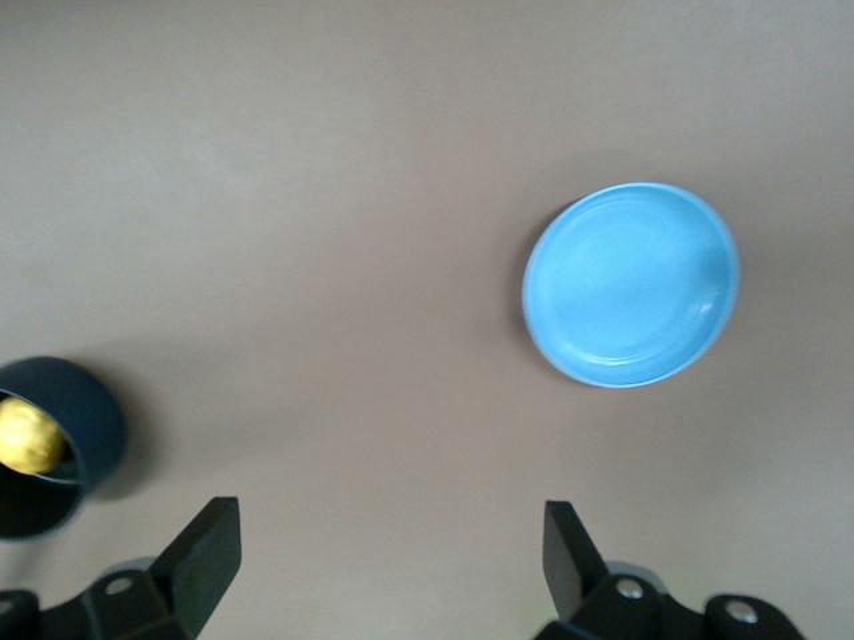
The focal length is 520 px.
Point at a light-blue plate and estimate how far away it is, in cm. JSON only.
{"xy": [630, 290], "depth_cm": 50.2}
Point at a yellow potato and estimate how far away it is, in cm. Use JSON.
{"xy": [31, 436], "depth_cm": 51.5}
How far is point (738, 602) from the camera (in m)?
0.097
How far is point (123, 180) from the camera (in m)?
0.487
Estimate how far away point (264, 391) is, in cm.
54.3
